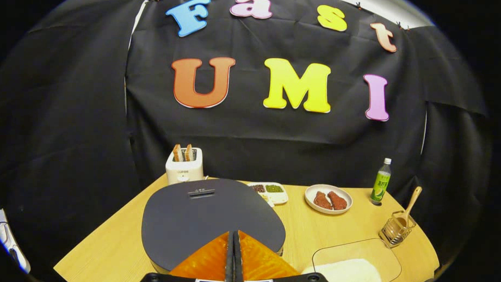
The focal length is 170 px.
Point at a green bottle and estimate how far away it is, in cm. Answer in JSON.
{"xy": [382, 174], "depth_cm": 53.2}
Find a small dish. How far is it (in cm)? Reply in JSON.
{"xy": [268, 188], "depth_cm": 70.2}
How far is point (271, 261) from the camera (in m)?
0.089
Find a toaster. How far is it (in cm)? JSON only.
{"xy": [184, 165], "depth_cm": 54.5}
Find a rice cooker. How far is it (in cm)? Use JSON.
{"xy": [211, 214], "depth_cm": 22.1}
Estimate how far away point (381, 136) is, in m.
0.751
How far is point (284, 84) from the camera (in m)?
0.779
